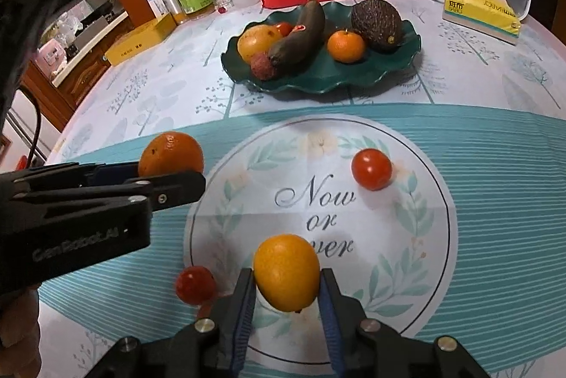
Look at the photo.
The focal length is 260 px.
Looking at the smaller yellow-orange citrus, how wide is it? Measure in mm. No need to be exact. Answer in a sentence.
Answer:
Width-wise, the smaller yellow-orange citrus comes in at 30 millimetres.
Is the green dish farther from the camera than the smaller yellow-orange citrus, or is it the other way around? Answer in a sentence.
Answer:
Between the green dish and the smaller yellow-orange citrus, the greater distance from the camera belongs to the green dish.
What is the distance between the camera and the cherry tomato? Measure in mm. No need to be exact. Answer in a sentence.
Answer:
From the lens, the cherry tomato is about 165 millimetres away.
